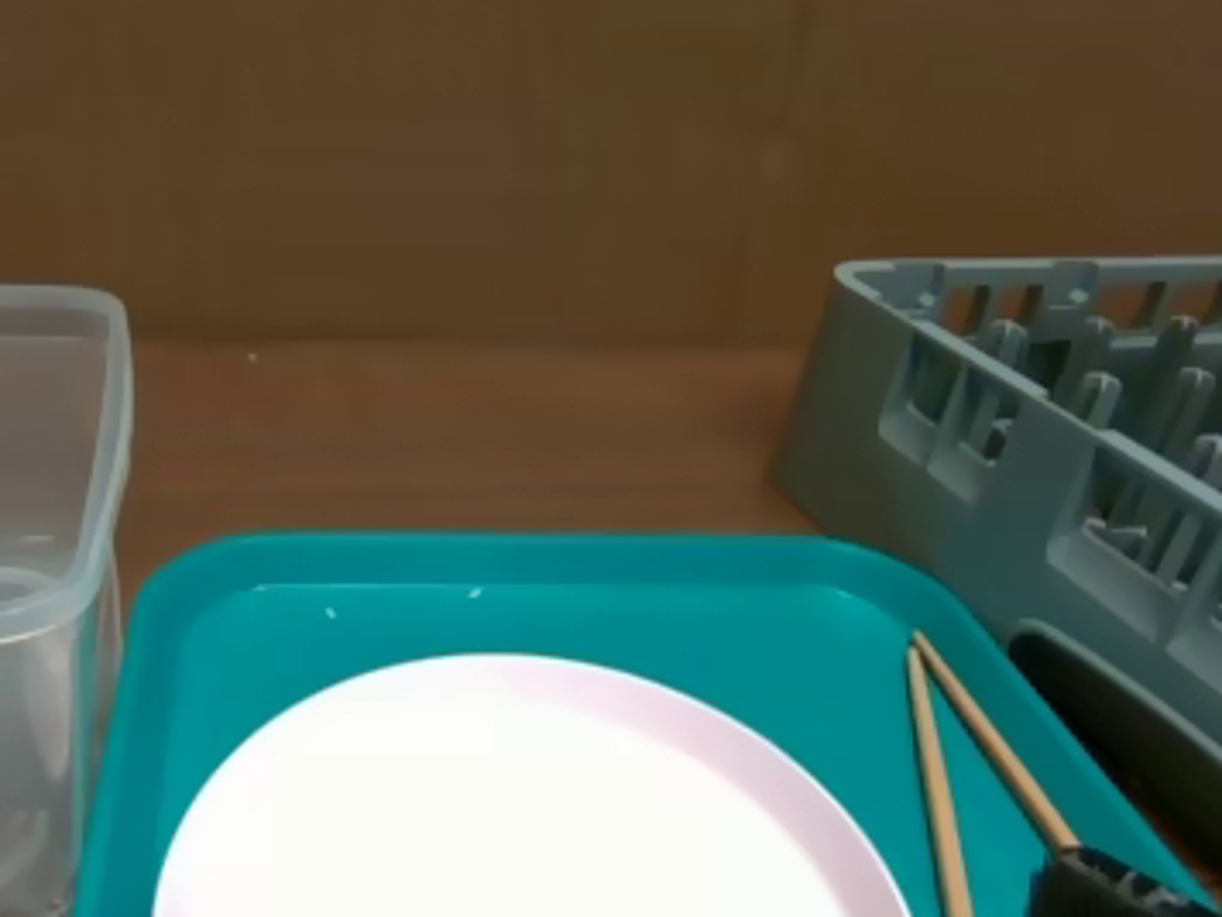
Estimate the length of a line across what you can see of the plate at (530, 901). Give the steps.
Real size ≈ 18.7 cm
Edges: (159, 884), (894, 884)
Apparent size = 894 − 159 = 735 px
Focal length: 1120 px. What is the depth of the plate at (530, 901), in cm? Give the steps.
Depth = focal length × real size / apparent size = 1120 × 18.7 / 735 = 28.5 cm
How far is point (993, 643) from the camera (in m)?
0.402
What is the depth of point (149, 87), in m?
0.529
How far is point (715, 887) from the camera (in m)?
0.303
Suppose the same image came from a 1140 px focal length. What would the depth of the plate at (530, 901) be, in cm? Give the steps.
Depth = focal length × real size / apparent size = 1140 × 18.7 / 735 = 29.0 cm
